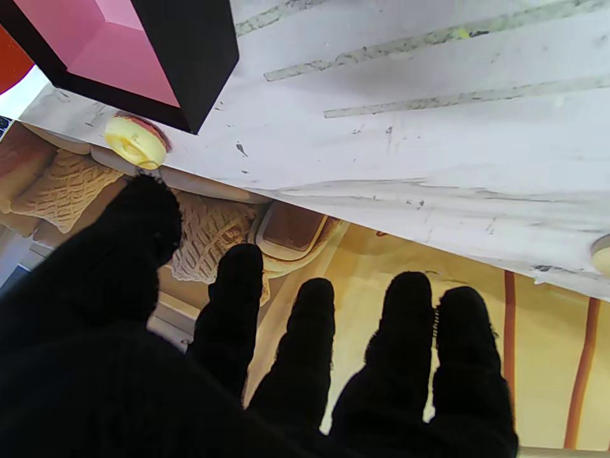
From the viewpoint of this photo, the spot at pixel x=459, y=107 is 239 millimetres away.
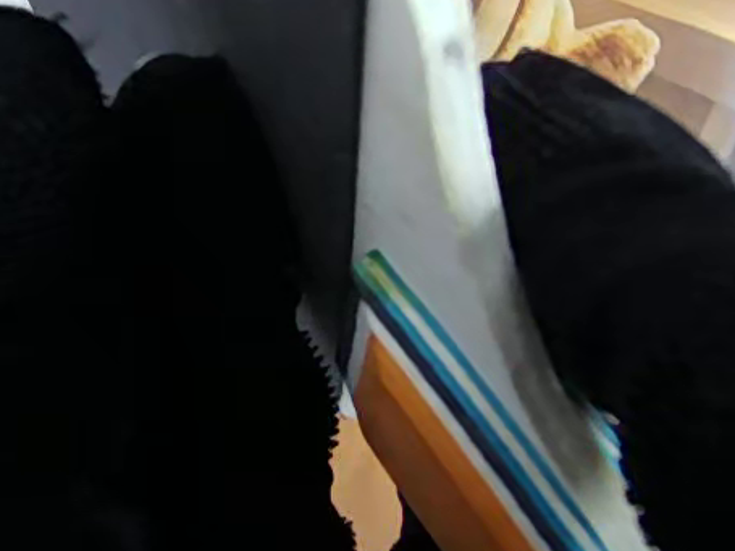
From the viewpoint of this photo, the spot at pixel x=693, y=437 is 67 millimetres away.
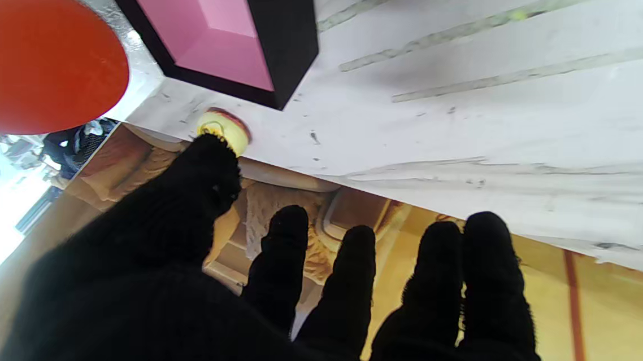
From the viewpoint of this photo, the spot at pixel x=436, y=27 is 218 millimetres away.
